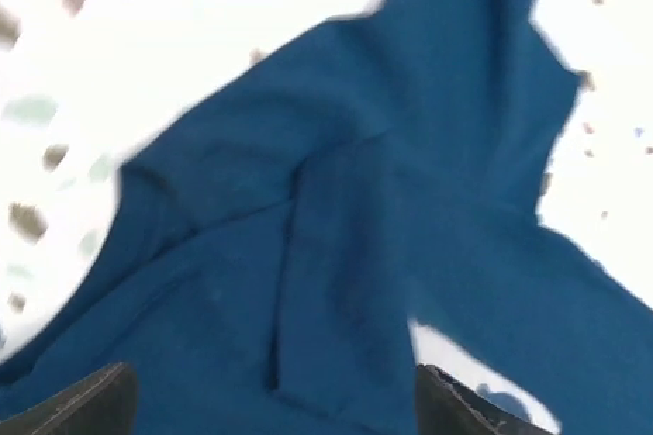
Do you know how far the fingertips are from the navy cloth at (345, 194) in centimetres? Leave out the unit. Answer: 20.2
